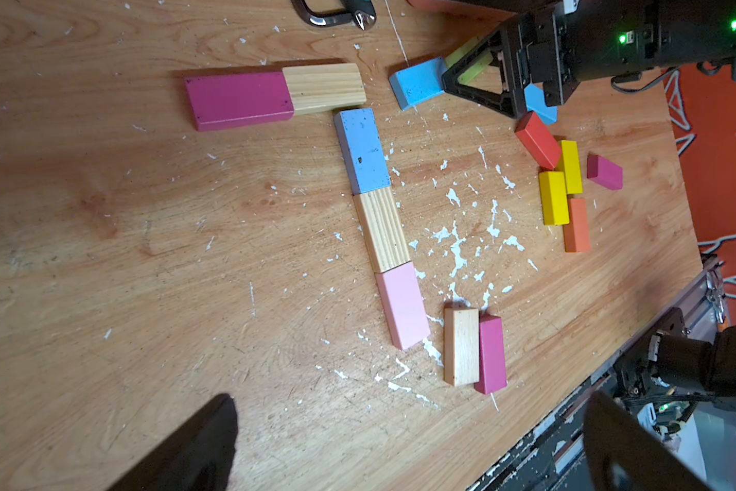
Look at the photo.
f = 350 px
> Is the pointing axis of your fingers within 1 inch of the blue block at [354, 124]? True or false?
False
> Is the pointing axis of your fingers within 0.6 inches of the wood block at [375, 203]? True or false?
False
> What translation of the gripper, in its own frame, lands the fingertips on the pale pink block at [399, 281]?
Left by 0.3 inches, then down by 3.2 inches, then forward by 6.3 inches
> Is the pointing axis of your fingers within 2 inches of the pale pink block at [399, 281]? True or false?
False
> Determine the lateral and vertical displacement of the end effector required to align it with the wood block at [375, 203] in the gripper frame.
Left by 1.0 inches, then down by 1.1 inches
